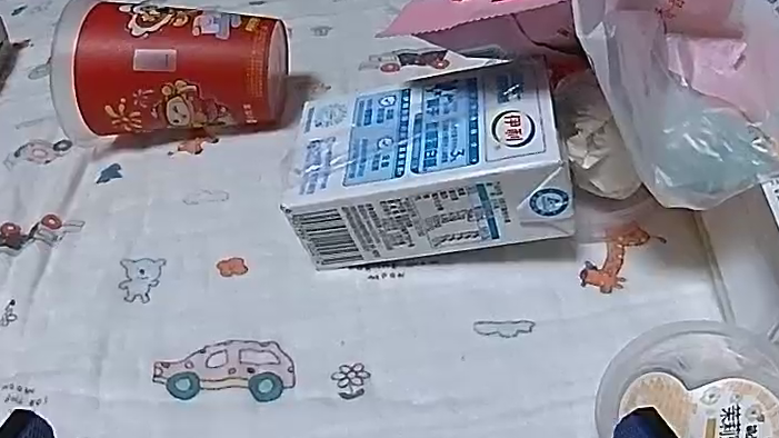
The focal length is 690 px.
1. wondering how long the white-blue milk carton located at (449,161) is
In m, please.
0.103
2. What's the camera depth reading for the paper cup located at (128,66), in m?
0.337
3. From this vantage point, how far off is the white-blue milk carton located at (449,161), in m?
0.243
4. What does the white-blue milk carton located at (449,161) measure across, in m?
0.072
